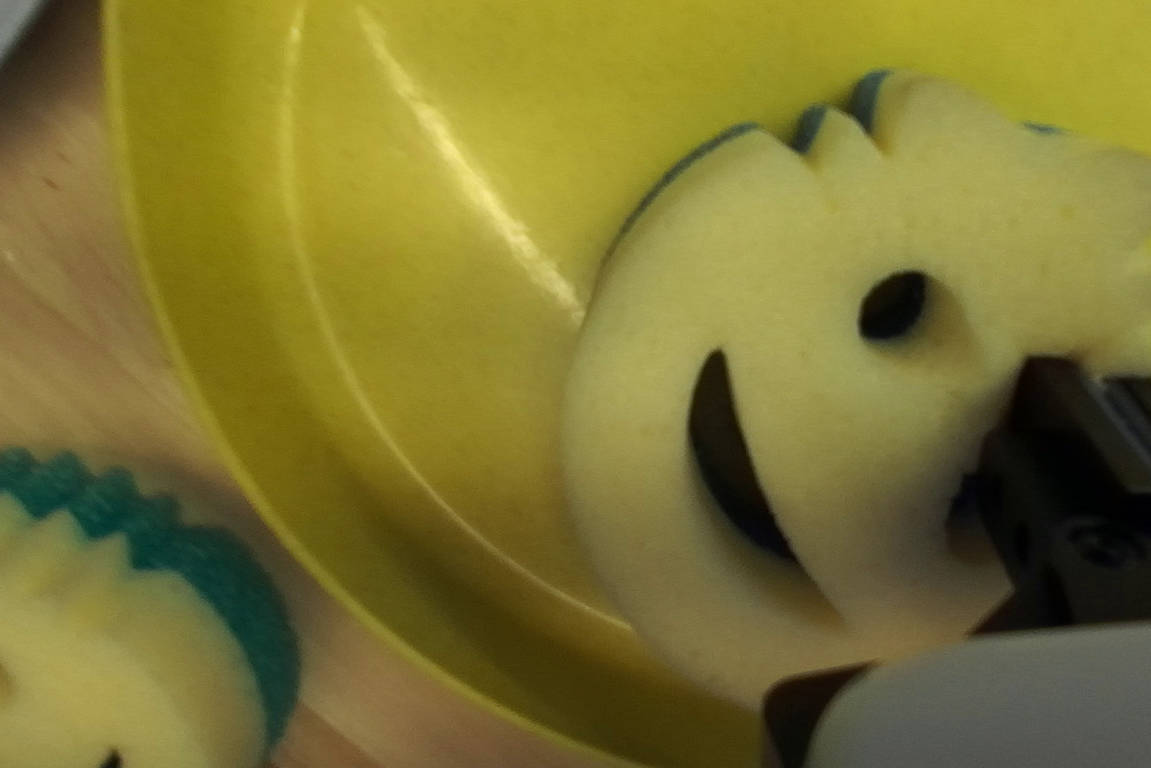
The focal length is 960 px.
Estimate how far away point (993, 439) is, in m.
0.146
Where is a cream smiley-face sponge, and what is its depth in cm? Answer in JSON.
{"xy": [66, 645], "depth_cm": 17.1}
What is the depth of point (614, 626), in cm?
20.5
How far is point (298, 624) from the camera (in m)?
0.215
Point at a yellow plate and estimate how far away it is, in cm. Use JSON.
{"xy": [415, 97], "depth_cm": 16.8}
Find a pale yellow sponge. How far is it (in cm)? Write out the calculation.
Pixel: (848, 270)
Edge pixels: (655, 647), (1013, 121)
Apparent size = sqrt((1013 - 655)**2 + (647 - 121)**2) = 636 px
True size ~ 10.5 cm
Distance = focal length * true size / apparent size = 960 * 10.5 / 636 = 15.8 cm
